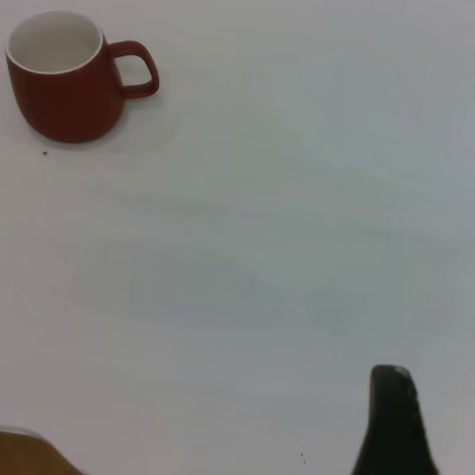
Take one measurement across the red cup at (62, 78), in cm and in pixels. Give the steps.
Actual size: about 10.1 cm
Opposite edges: (21, 113), (107, 41)
Size in pixels = sqrt((107 - 21)^2 + (113 - 41)^2) = 112 px
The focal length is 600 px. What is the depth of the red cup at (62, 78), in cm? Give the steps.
Distance = focal length * actual size / size in pixels = 600 * 10.1 / 112 = 54.1 cm
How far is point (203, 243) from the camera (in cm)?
52.5
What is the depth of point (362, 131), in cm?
60.3
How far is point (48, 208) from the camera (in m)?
0.53
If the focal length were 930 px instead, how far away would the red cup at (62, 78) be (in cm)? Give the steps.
Distance = focal length * actual size / size in pixels = 930 * 10.1 / 112 = 83.9 cm
